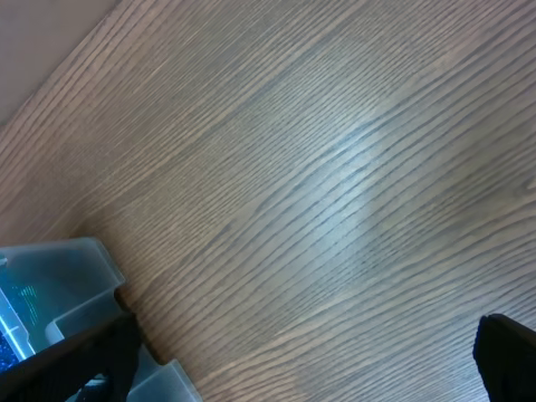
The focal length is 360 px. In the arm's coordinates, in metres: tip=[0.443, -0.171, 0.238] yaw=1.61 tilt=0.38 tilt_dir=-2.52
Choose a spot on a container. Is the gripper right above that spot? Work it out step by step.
Container: pixel (46, 284)
Going straight down, the gripper lands at: (366, 208)
Offset right in the picture ≈ -0.284 m
Offset up in the picture ≈ -0.071 m
Picture right, in the arm's axes = (cos(yaw), sin(yaw)) = (cos(1.61), sin(1.61)) = (-0.039, 0.999)
Picture up, in the arm's axes = (-sin(yaw), cos(yaw)) = (-0.999, -0.039)
Move = offset right × picture right + offset up × picture up = -0.284 × (-0.039, 0.999) + (-0.071) × (-0.999, -0.039) = (0.082, -0.281) m
Goal = tip + move = (0.443, -0.171) + (0.082, -0.281) = (0.525, -0.452) m
Distance to move = √(0.082² + (-0.281)²) = 0.293 m
Lined up (within 0.02 m)? 0.293 ≥ 0.02, so no
